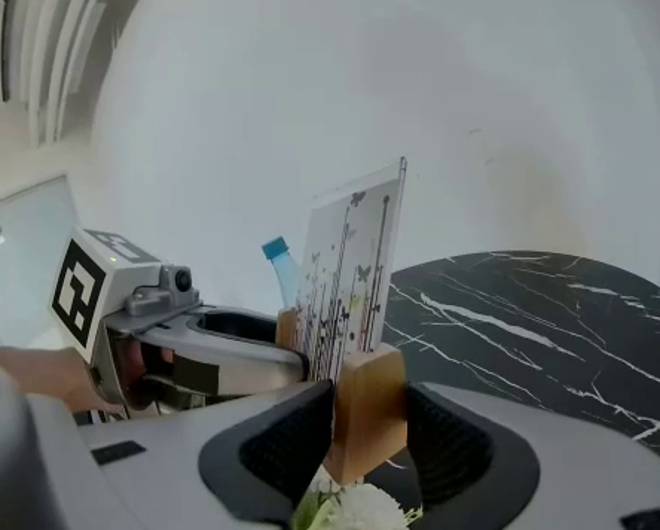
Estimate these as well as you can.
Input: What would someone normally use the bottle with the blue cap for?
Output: It is normally used for holding a drink such as water.
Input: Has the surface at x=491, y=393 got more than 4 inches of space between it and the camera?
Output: Yes
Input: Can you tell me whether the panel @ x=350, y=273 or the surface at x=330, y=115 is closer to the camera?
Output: panel @ x=350, y=273
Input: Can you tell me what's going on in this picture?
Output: Two grippers, one with a black-and-white marker cube on it, are at a clear panel with a plant and butterfly pattern in a wooden holder, near a black marble-patterned table, a blue-capped bottle and some white flowers.
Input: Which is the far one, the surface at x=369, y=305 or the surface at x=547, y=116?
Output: surface at x=547, y=116
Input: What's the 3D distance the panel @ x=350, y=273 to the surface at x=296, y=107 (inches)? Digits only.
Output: 24.7
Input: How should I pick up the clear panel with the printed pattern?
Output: Gently, by its wooden base or edges.
